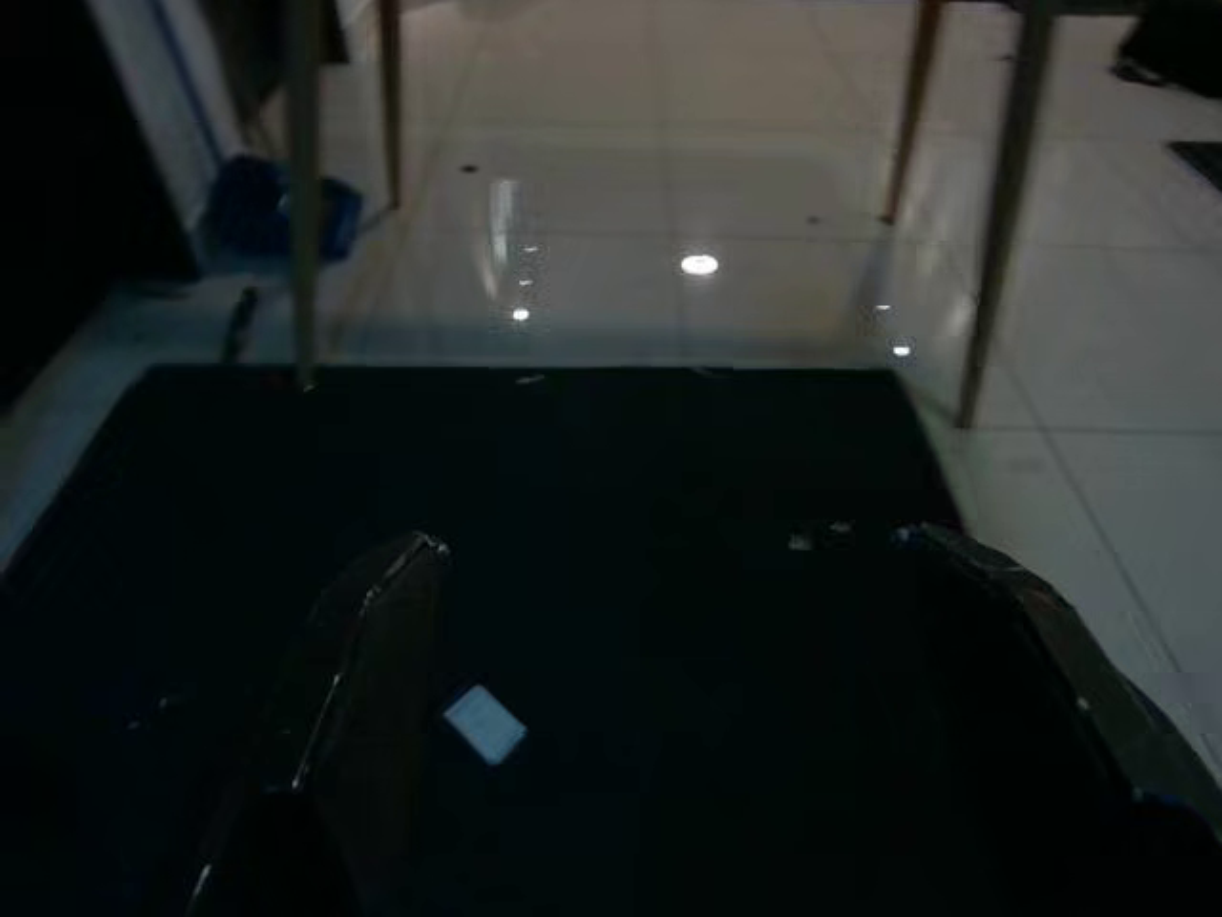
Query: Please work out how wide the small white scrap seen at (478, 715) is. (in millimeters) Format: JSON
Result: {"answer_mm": 51}
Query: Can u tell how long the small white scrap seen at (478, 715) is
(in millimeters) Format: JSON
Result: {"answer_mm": 82}
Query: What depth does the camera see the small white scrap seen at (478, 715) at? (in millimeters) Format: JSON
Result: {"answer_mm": 864}
